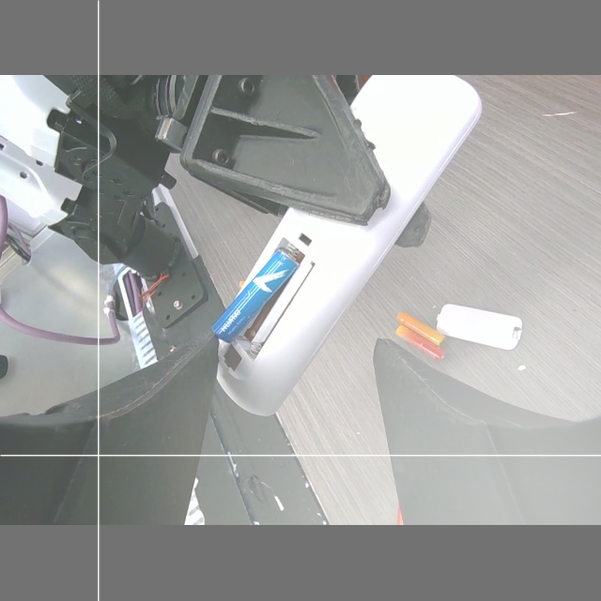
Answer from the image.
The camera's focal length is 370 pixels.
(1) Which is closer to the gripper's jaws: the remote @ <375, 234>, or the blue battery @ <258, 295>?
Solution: the blue battery
